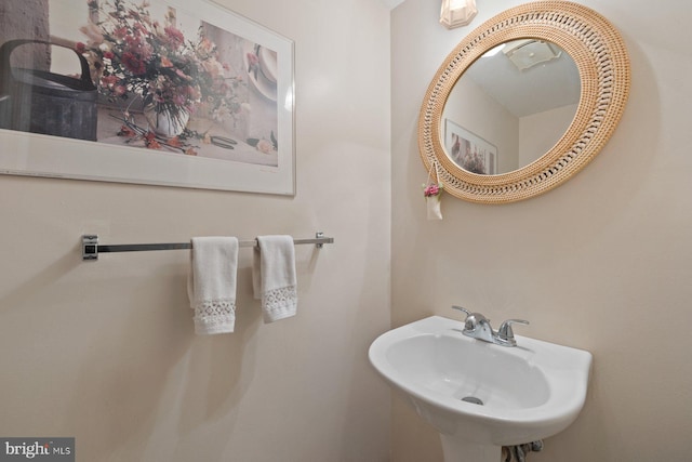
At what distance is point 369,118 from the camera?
1308 mm

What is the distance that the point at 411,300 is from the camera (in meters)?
1.32

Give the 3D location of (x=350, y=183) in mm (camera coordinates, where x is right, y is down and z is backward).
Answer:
(22, -215, -1240)

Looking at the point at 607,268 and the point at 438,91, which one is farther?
the point at 438,91

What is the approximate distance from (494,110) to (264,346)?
1251 mm

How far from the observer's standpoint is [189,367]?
85 cm

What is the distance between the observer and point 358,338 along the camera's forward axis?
4.21 feet

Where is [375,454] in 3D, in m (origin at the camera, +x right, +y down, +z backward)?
(0.14, 1.09, -1.34)

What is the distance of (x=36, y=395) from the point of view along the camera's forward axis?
646mm

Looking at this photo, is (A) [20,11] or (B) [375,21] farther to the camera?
(B) [375,21]

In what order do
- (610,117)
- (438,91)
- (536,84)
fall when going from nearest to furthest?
(610,117) < (536,84) < (438,91)

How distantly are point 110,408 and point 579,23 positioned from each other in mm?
1766

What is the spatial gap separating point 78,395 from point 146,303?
0.25 m

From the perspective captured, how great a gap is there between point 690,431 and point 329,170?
1322 millimetres

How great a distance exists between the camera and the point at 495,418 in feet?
1.89

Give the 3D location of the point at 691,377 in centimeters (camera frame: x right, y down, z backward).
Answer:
(90, 38, -72)

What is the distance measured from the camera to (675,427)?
74cm

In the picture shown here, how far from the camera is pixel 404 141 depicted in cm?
134

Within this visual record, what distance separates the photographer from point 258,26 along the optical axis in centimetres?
97

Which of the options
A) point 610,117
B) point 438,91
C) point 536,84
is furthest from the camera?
point 438,91

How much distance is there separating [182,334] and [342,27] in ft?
4.42

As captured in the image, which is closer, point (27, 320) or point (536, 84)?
point (27, 320)

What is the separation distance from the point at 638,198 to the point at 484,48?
2.40 ft
